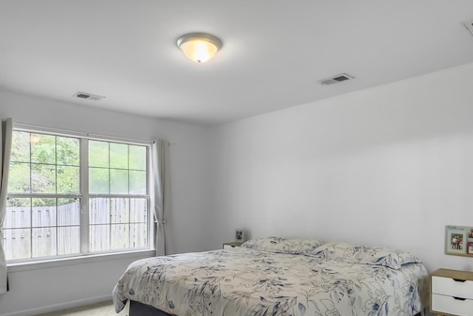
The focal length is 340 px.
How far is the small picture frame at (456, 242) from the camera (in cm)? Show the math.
Opposite edges: (455, 226), (455, 255)
True size ≈ 26.8 cm
Size in the image = 255 - 226 = 29 px
Depth = focal length · true size / size in the image = 340 · 26.8 / 29 = 314.2 cm
